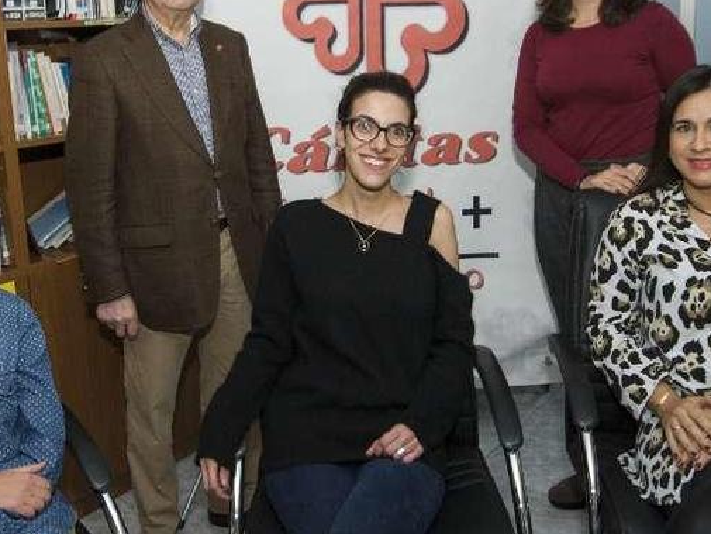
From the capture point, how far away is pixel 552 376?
3.73 metres

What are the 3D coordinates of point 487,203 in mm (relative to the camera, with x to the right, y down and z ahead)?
(433, -207, 3521)

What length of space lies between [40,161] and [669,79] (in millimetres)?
1801

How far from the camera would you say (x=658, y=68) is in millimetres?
2870

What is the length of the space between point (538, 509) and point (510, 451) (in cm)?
115

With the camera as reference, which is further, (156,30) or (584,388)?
(156,30)

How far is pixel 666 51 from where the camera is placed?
285 centimetres

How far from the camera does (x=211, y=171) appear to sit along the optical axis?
264cm

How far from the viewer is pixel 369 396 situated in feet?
6.98

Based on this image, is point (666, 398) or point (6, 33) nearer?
point (666, 398)

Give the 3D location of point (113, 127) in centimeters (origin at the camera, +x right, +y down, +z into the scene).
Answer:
(-56, -32, 252)

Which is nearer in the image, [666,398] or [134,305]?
[666,398]

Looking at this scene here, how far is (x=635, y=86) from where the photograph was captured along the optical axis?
286cm

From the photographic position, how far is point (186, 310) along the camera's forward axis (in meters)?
2.65

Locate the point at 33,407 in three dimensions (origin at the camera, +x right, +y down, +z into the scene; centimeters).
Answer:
(-57, 25, 192)

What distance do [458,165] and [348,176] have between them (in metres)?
1.27

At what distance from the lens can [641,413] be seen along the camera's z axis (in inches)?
85.6

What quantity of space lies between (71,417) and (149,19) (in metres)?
1.04

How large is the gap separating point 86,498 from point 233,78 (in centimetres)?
130

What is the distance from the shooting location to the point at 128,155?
258cm

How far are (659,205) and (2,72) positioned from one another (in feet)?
5.40
